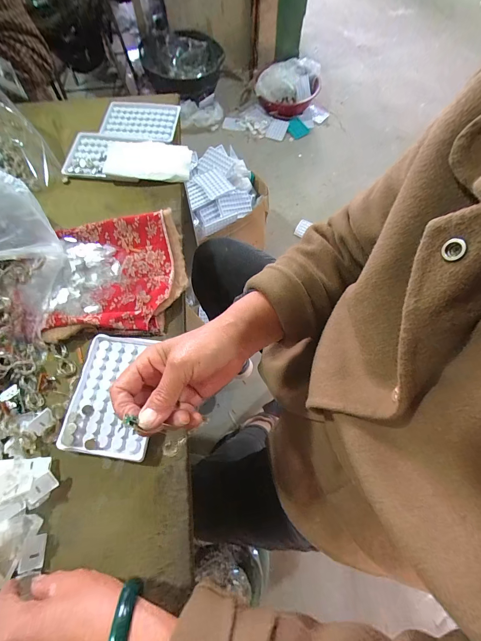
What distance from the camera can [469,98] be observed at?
170mm

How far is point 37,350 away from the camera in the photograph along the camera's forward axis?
1.167ft

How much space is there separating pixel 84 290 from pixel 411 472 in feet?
1.268

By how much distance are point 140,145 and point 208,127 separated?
1.308 meters

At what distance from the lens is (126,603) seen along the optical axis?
0.211 m

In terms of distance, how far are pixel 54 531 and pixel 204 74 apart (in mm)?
1857

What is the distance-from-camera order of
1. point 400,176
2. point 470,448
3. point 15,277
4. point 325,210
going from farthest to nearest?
point 325,210 > point 15,277 > point 400,176 > point 470,448

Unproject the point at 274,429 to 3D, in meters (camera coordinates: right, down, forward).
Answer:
(0.050, 0.160, 0.424)

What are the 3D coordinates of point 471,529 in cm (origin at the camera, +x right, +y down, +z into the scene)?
(12.5, 11.3, 15.7)

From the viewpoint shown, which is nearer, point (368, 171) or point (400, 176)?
point (400, 176)

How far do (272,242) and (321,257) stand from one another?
102.9 centimetres

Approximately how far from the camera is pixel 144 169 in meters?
0.446

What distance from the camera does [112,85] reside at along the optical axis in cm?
176.4

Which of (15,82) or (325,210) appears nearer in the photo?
(15,82)

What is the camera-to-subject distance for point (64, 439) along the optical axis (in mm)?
305

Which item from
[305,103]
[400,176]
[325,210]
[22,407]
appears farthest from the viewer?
[305,103]

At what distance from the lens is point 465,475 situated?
0.546 feet

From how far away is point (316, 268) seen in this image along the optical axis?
12.81 inches

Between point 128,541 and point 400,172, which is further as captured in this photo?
point 128,541

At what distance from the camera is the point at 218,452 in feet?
2.136

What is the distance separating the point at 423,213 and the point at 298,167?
140.3 cm

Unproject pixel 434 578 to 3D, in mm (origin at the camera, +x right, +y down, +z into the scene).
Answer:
(103, 137, 153)

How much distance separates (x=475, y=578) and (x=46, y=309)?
43.4 cm
